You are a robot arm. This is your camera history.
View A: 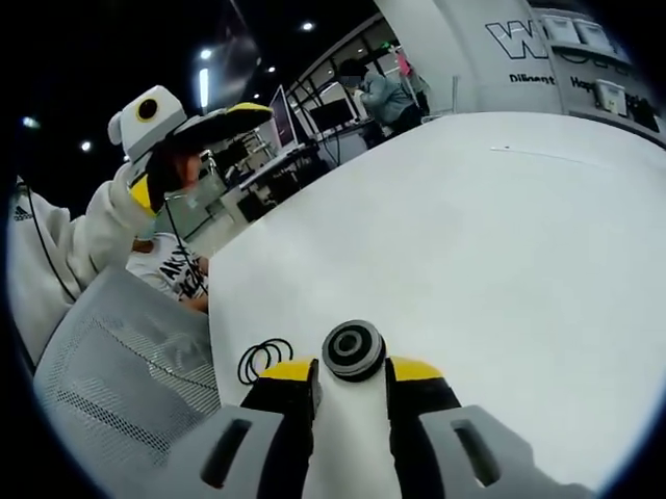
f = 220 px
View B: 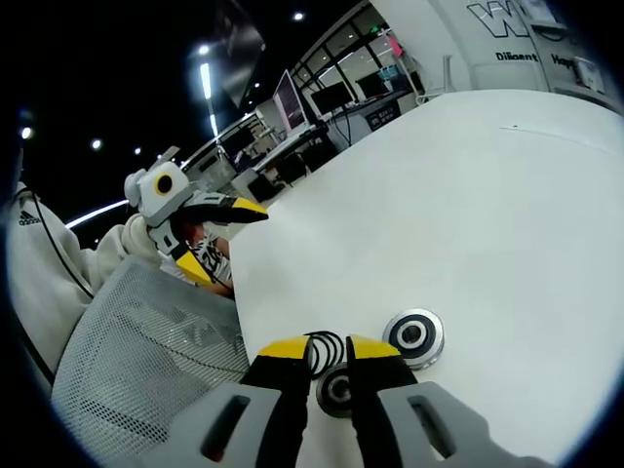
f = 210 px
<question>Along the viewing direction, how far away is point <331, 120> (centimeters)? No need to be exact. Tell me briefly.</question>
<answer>209 cm or so.</answer>
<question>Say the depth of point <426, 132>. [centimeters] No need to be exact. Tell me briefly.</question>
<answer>Estimated at 41 cm.</answer>
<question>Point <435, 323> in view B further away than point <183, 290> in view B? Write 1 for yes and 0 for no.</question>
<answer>0</answer>
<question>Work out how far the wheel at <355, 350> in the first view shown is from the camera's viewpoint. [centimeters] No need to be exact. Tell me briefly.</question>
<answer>13 cm.</answer>
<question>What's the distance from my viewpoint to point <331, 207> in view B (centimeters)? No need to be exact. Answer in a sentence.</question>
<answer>That's 35 cm.</answer>
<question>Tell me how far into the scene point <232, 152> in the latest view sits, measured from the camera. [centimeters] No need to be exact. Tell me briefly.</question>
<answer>Maybe 334 cm.</answer>
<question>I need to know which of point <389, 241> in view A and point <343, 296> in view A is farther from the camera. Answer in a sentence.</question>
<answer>That would be point <389, 241> in view A.</answer>
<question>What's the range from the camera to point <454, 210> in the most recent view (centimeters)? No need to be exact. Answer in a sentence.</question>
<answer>It's 19 cm away.</answer>
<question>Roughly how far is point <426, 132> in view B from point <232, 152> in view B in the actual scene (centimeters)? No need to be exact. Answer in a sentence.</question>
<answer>I get 375 cm.</answer>
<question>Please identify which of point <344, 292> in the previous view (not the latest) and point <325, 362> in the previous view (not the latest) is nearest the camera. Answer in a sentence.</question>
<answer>It looks like point <325, 362> in the previous view (not the latest) is nearer.</answer>
